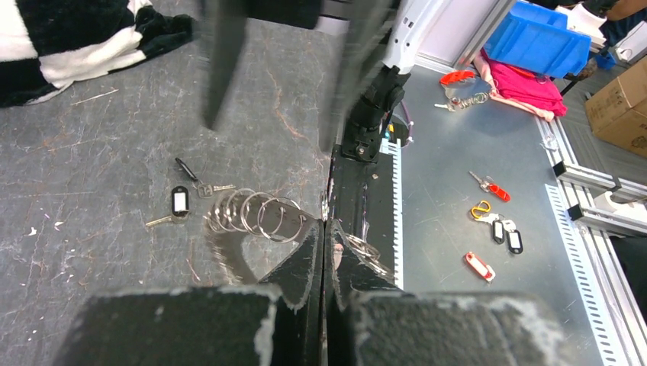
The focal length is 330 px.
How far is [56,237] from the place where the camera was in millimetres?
394

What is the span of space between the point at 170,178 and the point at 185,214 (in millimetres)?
63

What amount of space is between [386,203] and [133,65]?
497mm

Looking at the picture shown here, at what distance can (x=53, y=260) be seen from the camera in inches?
14.95

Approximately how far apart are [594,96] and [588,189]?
2596 millimetres

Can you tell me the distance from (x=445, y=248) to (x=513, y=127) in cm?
42.0

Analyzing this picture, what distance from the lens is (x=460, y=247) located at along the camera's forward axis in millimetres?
549

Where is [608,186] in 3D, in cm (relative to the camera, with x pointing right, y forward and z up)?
(62.1, 72.5, -0.5)

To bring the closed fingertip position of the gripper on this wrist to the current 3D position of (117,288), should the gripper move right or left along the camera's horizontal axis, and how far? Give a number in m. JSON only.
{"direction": "left", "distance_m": 0.246}

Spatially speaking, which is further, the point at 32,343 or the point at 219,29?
the point at 32,343

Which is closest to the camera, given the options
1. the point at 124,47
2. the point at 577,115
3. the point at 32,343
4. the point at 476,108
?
the point at 32,343

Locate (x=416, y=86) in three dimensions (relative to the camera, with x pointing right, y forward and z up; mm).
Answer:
(203, 763, 226)

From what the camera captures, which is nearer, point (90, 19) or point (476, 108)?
point (90, 19)

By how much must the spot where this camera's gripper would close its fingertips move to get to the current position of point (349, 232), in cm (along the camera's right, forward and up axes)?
(3.3, 35.8, -5.5)

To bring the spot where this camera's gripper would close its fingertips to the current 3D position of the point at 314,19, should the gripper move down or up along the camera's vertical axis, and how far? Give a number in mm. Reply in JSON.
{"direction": "up", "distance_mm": 109}

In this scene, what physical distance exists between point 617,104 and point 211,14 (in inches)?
125.37

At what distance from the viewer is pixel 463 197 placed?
61.3 centimetres

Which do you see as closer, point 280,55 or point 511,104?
point 280,55

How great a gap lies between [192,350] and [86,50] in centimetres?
60.4

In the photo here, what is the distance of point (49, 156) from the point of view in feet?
1.455

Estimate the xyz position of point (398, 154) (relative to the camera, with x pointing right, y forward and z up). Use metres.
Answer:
(0.133, 0.628, 0.056)

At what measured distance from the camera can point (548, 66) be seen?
829 mm

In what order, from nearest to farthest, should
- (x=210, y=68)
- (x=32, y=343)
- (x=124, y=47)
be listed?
1. (x=210, y=68)
2. (x=32, y=343)
3. (x=124, y=47)

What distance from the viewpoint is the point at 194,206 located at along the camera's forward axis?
46.3 centimetres

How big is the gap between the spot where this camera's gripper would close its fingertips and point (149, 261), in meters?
0.349

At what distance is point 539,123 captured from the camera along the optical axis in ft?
2.698

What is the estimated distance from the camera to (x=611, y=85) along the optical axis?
253.8cm
